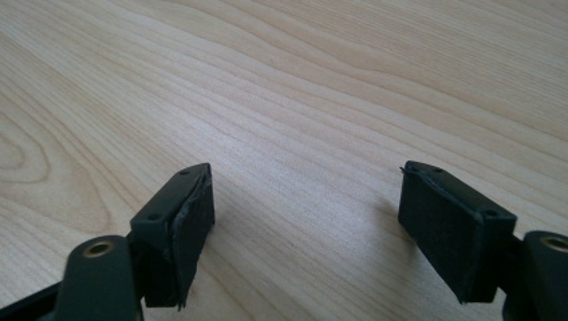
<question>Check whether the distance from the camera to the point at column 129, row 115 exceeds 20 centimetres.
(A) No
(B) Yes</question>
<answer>(A) No</answer>
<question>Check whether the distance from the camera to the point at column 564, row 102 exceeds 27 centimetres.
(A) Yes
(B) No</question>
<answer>(B) No</answer>
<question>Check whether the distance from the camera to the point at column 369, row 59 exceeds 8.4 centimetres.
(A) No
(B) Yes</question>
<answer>(B) Yes</answer>
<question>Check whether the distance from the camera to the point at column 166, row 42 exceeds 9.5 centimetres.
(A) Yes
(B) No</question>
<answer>(A) Yes</answer>
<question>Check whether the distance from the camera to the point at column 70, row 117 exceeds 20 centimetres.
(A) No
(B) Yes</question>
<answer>(A) No</answer>
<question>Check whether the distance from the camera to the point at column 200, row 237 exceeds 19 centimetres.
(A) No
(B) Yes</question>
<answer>(A) No</answer>
